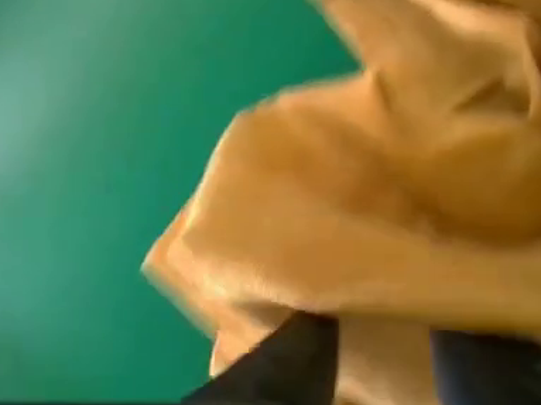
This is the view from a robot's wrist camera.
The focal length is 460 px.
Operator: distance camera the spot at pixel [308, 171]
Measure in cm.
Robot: 10 cm
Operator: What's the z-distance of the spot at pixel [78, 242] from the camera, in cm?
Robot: 27 cm
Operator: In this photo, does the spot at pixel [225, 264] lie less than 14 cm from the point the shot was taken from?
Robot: Yes
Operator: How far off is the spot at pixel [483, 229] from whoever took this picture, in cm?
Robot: 10 cm
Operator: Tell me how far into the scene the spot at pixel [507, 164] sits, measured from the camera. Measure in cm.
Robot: 10 cm
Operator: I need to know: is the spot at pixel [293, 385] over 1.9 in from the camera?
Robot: Yes
